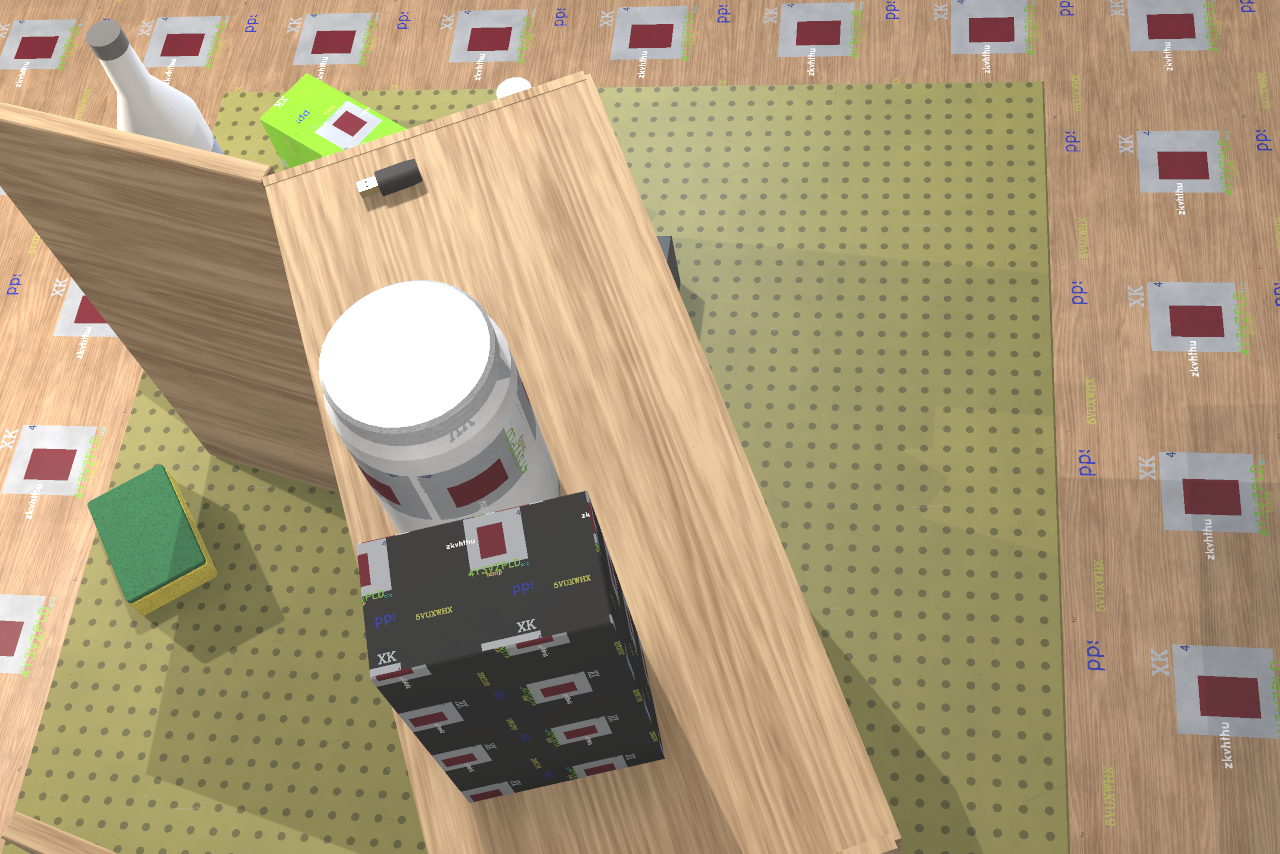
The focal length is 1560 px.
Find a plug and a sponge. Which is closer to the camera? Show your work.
Plug: pixel (391, 179), depth ≈ 92.3 cm
Sponge: pixel (151, 540), depth ≈ 136.6 cm
Compare the depths: 92.3 < 136.6
Closer: plug
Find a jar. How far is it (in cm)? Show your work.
Location: (433, 406)
Edges: (343, 440), (518, 374)
Apparent size = √((518 − 343)² + (440 − 374)²) = 187 px
Physical size ≈ 8.3 cm
Depth = focal length × physical size ÷ apparent size = 1560 × 8.3 ÷ 187 = 69.2 cm
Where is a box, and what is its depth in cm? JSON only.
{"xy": [510, 647], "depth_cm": 59.5}
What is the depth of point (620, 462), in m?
0.823
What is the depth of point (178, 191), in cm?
100.2
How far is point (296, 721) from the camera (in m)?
1.302
